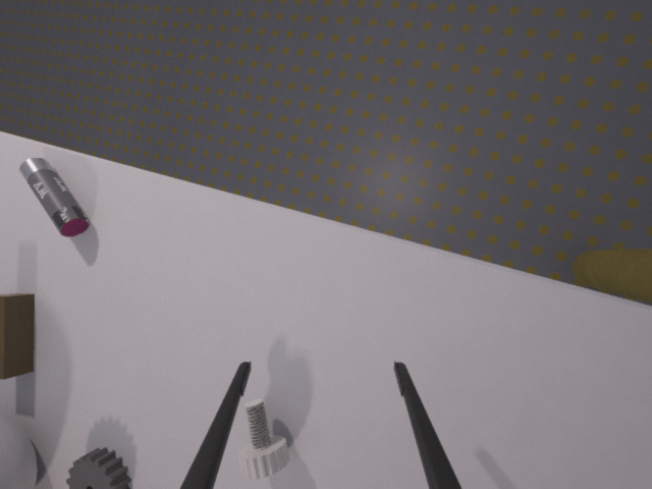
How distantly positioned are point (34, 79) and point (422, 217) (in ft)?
5.851

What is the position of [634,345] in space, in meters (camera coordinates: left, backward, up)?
(-0.142, -0.171, -0.047)

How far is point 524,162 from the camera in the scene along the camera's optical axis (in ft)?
3.126

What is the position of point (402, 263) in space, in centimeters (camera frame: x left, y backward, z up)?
(-4.3, -20.9, -1.1)

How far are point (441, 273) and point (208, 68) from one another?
4.460 feet

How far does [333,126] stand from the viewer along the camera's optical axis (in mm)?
1136

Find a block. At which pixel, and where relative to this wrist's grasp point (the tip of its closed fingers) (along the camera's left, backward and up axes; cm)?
(16, 334), offset (25.1, -12.3, -1.5)

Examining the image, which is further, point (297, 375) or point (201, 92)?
point (201, 92)

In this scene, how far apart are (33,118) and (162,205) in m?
1.863

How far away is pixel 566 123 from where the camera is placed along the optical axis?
922 mm

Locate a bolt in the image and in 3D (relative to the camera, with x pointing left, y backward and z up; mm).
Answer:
(263,446), at (37, -217, -118)

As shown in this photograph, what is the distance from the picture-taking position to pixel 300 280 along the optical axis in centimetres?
23.0

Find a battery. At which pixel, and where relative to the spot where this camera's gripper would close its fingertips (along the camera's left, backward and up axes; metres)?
(54, 197), offset (0.206, -0.104, 0.094)

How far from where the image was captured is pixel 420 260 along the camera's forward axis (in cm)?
20.5

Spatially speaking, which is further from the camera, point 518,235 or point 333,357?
point 518,235

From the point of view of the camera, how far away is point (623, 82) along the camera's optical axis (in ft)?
2.897

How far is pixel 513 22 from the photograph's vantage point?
96.9cm

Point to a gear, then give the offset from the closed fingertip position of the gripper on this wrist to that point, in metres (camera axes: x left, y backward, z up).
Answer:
[99,472], offset (0.161, -0.087, -0.105)

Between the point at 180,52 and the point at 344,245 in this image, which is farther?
the point at 180,52

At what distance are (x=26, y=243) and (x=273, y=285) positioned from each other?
0.242m

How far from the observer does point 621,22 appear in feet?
2.910
